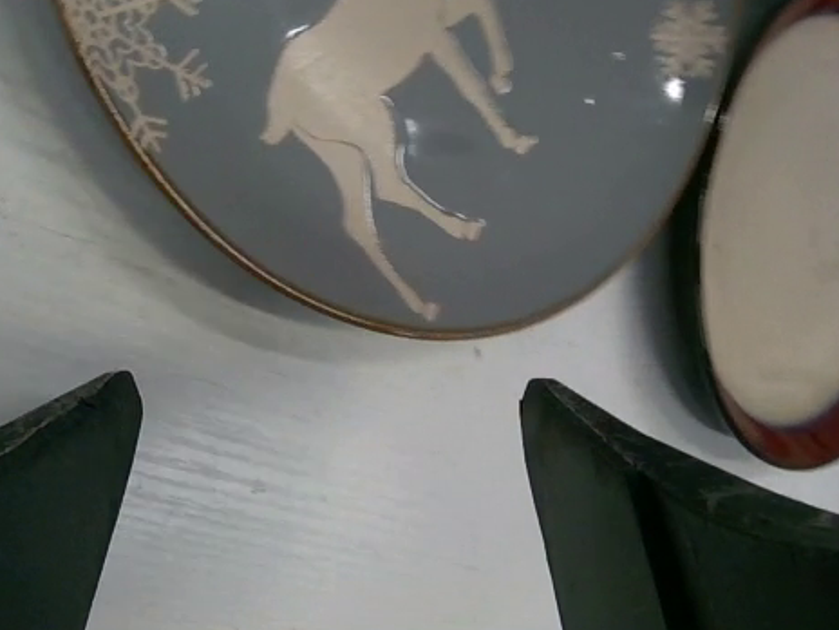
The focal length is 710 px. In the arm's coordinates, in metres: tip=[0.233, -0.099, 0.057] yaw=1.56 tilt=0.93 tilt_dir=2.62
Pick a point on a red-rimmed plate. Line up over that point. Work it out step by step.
Red-rimmed plate: pixel (818, 234)
Where the gripper would land: (243, 361)
Gap right in the image ≈ 0.272 m
Gap up in the image ≈ 0.034 m
Image right, in the arm's axes = (cos(yaw), sin(yaw)) = (cos(1.56), sin(1.56)) = (0.011, 1.000)
Image up, in the arm's axes = (-sin(yaw), cos(yaw)) = (-1.000, 0.011)
Move = gap right · image right + gap up · image up = 0.272 · (0.011, 1.000) + 0.034 · (-1.000, 0.011) = (-0.031, 0.272) m
Goal = tip + move = (0.233, -0.099) + (-0.031, 0.272) = (0.202, 0.173) m
Distance to move = √((-0.031)² + 0.272²) = 0.274 m
Lined up before the move (within 0.02 m)? 0.274 ≥ 0.02, so no
